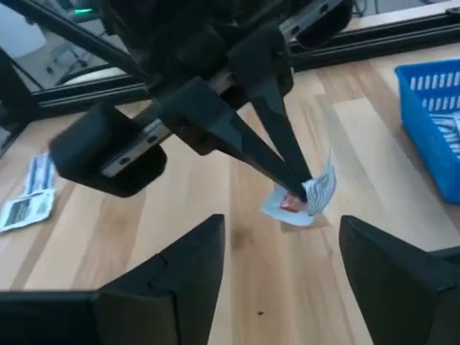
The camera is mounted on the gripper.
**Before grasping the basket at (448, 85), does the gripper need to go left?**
No

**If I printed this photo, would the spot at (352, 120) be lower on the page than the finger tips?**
No

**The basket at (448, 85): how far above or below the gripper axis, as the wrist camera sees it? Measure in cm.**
2.7 up

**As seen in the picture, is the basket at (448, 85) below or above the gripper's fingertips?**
Above

